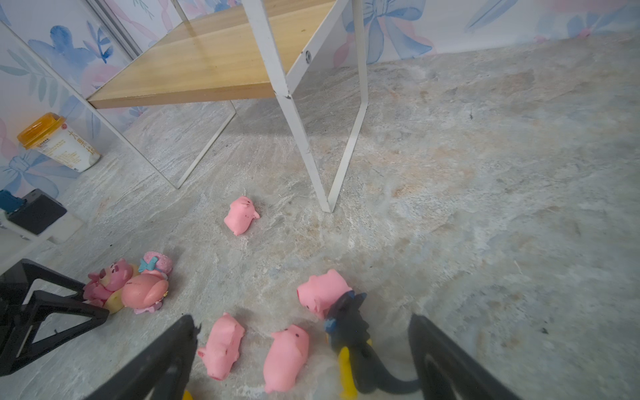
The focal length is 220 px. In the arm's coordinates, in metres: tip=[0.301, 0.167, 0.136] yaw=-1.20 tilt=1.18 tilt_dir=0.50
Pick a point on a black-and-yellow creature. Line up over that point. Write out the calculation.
Black-and-yellow creature: pixel (349, 336)
Spot straight below the gripper: (341, 357)
Gap right in the picture: about 0.007 m
Gap up in the picture: about 0.012 m
Picture right, in the arm's axes = (cos(yaw), sin(yaw)) = (cos(-1.20), sin(-1.20)) = (0.362, -0.932)
Picture up, in the arm's axes = (-sin(yaw), cos(yaw)) = (0.932, 0.362)
Move = gap right * picture right + gap up * picture up = 0.007 * (0.362, -0.932) + 0.012 * (0.932, 0.362) = (0.014, -0.002) m
Goal = tip + move = (0.301, 0.167) + (0.014, -0.002) = (0.315, 0.165) m
Distance to move = sqrt(0.014^2 + (-0.002)^2) = 0.014 m
Lined up before moving (within 0.02 m)? 0.014 < 0.02, so yes
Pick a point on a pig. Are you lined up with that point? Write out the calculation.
Pig: pixel (221, 346)
Spot straight below the gripper: (341, 357)
Gap right in the picture: about -0.108 m
Gap up in the picture: about 0.011 m
Picture right, in the arm's axes = (cos(yaw), sin(yaw)) = (cos(-1.20), sin(-1.20)) = (0.362, -0.932)
Picture up, in the arm's axes = (-sin(yaw), cos(yaw)) = (0.932, 0.362)
Move = gap right * picture right + gap up * picture up = -0.108 * (0.362, -0.932) + 0.011 * (0.932, 0.362) = (-0.029, 0.105) m
Goal = tip + move = (0.301, 0.167) + (-0.029, 0.105) = (0.272, 0.272) m
Distance to move = sqrt((-0.029)^2 + 0.105^2) = 0.109 m
Lined up (within 0.02 m)? 0.109 >= 0.02, so no
